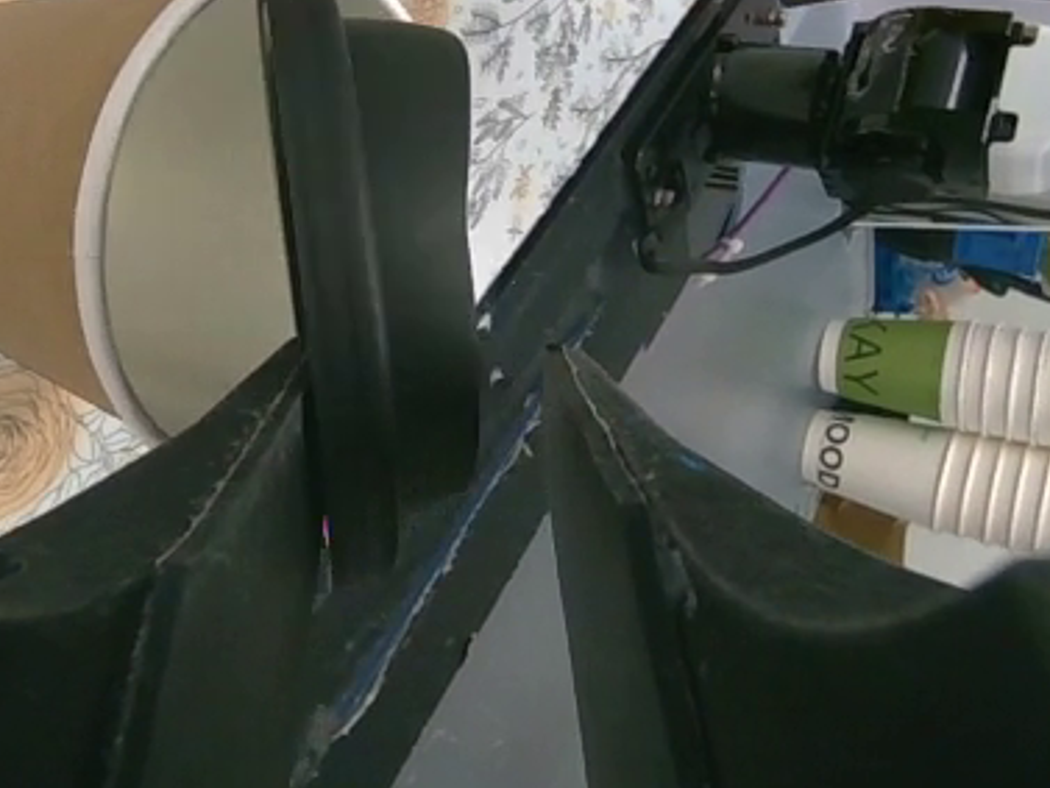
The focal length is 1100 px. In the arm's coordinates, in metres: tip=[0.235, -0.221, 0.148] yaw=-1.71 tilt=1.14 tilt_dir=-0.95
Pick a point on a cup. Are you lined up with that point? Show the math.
Cup: at (57, 162)
Where the gripper would land if it went straight down: (435, 367)
Gap right in the image ~ -0.021 m
Gap up in the image ~ 0.026 m
Image right, in the arm's axes = (cos(yaw), sin(yaw)) = (cos(-1.71), sin(-1.71)) = (-0.139, -0.990)
Image up, in the arm's axes = (-sin(yaw), cos(yaw)) = (0.990, -0.139)
Move = gap right * image right + gap up * image up = -0.021 * (-0.139, -0.990) + 0.026 * (0.990, -0.139) = (0.029, 0.017) m
Target = tip + move = (0.235, -0.221) + (0.029, 0.017) = (0.264, -0.204) m
Length of the move = sqrt(0.029**2 + 0.017**2) = 0.034 m
Lined up (within 0.02 m)? 0.034 >= 0.02, so no
